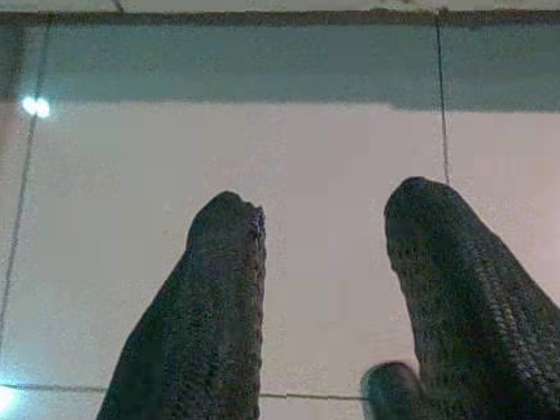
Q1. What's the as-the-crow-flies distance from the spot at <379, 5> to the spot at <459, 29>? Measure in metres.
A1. 0.195

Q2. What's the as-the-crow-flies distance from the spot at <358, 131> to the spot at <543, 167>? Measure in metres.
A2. 0.251

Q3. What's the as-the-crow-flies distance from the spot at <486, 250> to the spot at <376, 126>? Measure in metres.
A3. 0.648

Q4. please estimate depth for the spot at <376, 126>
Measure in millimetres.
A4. 701

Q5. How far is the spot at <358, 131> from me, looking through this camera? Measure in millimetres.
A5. 701

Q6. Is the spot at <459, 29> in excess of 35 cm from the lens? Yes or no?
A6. yes

